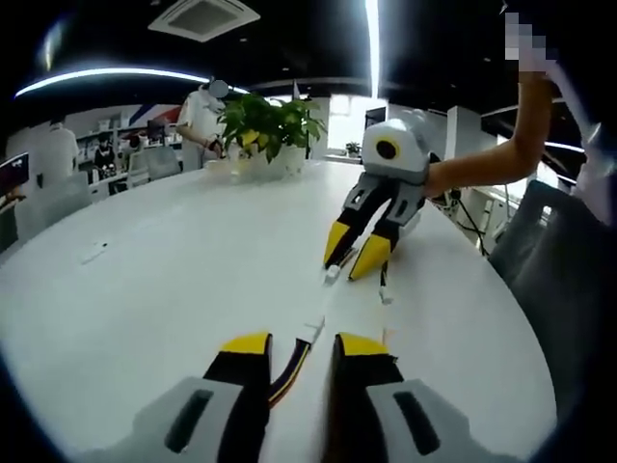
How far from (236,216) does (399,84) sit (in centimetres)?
522.1

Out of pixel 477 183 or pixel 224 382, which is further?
pixel 477 183

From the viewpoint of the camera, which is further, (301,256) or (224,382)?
(301,256)

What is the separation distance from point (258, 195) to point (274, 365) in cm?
42.6

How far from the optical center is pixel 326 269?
20.8cm

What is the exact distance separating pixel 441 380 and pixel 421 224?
0.332m

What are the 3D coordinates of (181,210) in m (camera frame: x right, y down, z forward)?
(-0.258, -0.058, 0.360)

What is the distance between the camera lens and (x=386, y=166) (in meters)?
0.205

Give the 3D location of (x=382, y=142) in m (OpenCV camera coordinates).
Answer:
(0.080, -0.103, 0.189)

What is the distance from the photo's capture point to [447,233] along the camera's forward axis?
32.6cm

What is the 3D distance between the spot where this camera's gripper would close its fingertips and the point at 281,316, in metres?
0.029

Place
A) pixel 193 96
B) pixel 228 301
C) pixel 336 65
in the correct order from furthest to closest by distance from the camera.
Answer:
pixel 336 65
pixel 193 96
pixel 228 301

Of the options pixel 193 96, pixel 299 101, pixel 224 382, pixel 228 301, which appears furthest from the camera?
pixel 193 96

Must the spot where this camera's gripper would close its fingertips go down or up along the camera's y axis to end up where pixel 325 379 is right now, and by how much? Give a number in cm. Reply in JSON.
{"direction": "down", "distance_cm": 3.3}

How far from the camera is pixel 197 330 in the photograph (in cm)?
12.2

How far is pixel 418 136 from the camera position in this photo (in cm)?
17.3

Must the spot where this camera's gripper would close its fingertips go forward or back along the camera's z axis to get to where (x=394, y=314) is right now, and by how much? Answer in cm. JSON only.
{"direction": "forward", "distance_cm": 2.5}

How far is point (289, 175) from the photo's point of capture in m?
0.669

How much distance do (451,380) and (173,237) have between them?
351mm

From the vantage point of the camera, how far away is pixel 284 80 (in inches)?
163.90

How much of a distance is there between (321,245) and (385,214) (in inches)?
3.56

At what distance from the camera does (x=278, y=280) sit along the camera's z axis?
188 mm

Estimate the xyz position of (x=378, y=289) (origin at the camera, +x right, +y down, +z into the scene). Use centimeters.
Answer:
(6.7, 4.8, 18.0)

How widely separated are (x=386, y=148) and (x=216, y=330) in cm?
23.0

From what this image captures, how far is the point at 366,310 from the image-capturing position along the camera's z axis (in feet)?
0.510

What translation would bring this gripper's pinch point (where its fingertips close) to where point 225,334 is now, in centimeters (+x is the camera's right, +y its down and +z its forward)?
(-5.6, 1.7, 0.0)

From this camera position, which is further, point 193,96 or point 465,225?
point 465,225
